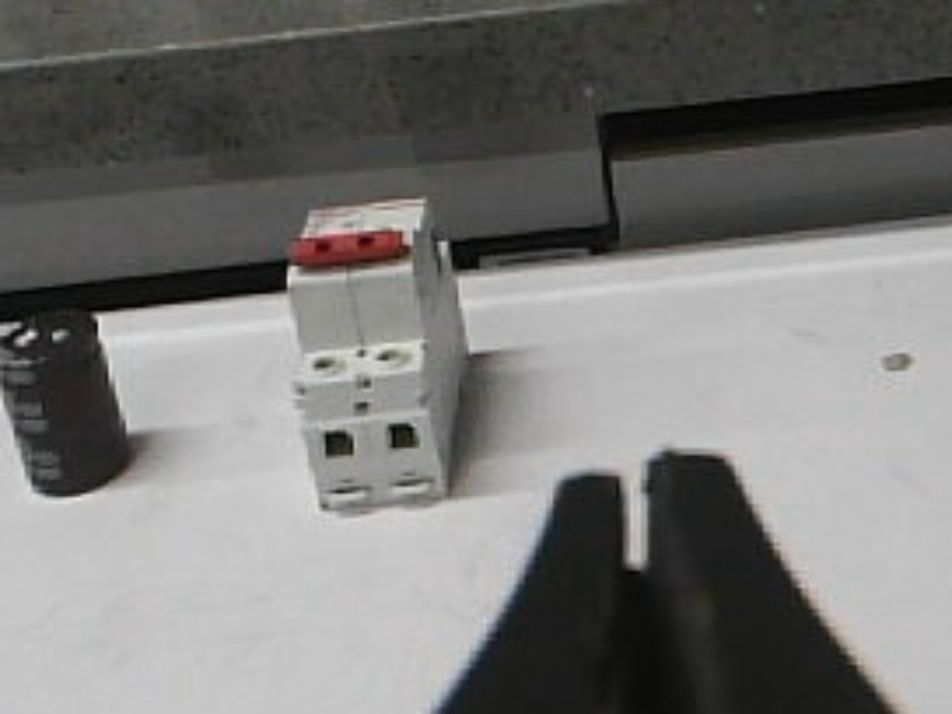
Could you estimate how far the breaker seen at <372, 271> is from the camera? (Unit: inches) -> 18 in
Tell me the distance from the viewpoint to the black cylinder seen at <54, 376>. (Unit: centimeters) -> 49 cm
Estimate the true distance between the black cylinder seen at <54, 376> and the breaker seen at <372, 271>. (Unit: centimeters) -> 10 cm
